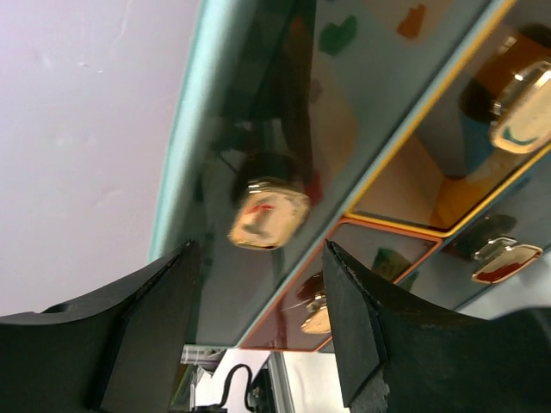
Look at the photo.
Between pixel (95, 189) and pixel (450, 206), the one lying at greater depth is pixel (95, 189).
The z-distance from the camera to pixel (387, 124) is 132 mm.
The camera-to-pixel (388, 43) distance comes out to 111 mm.
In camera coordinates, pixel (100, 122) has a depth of 487 mm.
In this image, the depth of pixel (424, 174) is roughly 152 mm.
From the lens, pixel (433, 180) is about 155 mm away.
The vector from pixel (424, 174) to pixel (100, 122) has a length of 479 mm.
